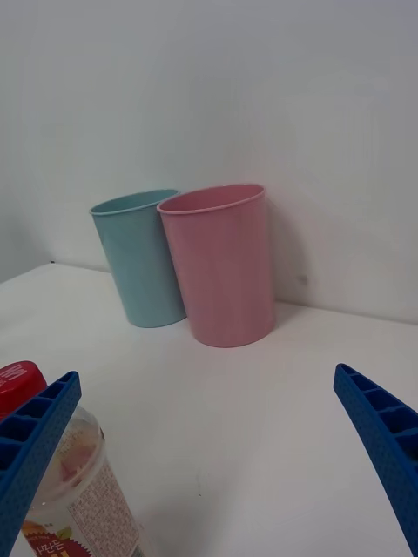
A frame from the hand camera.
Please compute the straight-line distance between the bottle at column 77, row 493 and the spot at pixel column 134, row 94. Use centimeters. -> approx 63.8cm
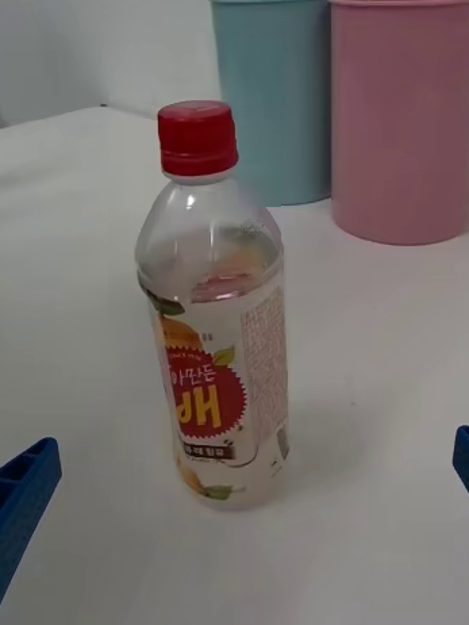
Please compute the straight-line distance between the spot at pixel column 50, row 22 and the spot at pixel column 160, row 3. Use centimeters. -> approx 39.8cm
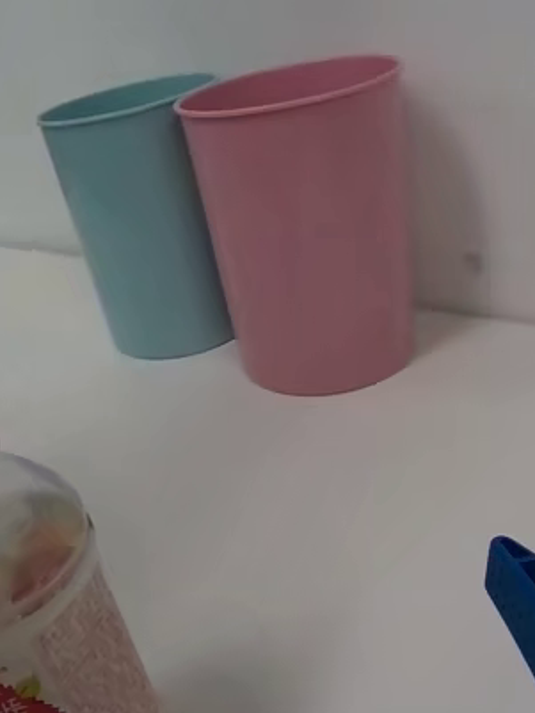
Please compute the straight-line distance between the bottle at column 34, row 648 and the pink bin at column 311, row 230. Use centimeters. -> approx 33.8cm
